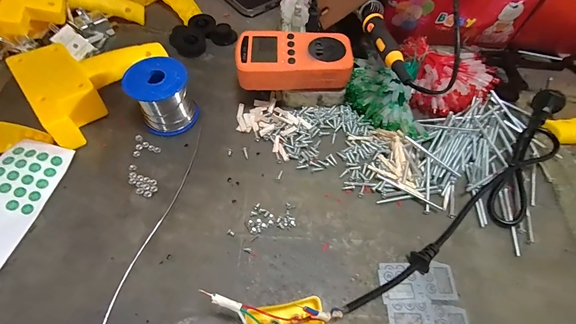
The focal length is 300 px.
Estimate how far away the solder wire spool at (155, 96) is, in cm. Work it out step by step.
Edge pixels: (140, 60), (186, 131)
Real size ≈ 9.4 cm
Size in pixels = √((186 − 140)² + (131 − 60)²) = 85 px
Depth = focal length × real size / size in pixels = 300 × 9.4 / 85 = 33.2 cm
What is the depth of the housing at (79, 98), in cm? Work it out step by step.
Edge pixels: (11, 56), (167, 56)
Real size ≈ 18.6 cm
Size in pixels = 167 − 11 = 156 px
Depth = focal length × real size / size in pixels = 300 × 18.6 / 156 = 35.8 cm
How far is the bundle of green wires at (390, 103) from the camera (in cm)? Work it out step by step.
Edge pixels: (352, 70), (426, 134)
Real size ≈ 11.7 cm
Size in pixels = √((426 − 352)² + (134 − 70)²) = 98 px
Depth = focal length × real size / size in pixels = 300 × 11.7 / 98 = 35.8 cm
